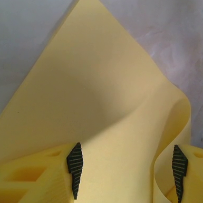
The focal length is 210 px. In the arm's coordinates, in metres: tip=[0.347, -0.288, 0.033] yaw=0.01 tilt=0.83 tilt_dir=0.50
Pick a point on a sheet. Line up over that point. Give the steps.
Sheet: pixel (92, 81)
Where the gripper would land: (103, 142)
Offset right in the image ≈ -0.007 m
Offset up in the image ≈ 0.032 m
Image right, in the arm's axes = (cos(yaw), sin(yaw)) = (cos(0.01), sin(0.01)) = (1.000, 0.010)
Image up, in the arm's axes = (-sin(yaw), cos(yaw)) = (-0.010, 1.000)
Move = offset right × image right + offset up × image up = -0.007 × (1.000, 0.010) + 0.032 × (-0.010, 1.000) = (-0.007, 0.032) m
Target = tip + move = (0.347, -0.288) + (-0.007, 0.032) = (0.340, -0.256) m
Length of the move = √((-0.007)² + 0.032²) = 0.033 m
Lined up already (within 0.02 m)? 0.033 ≥ 0.02, so no
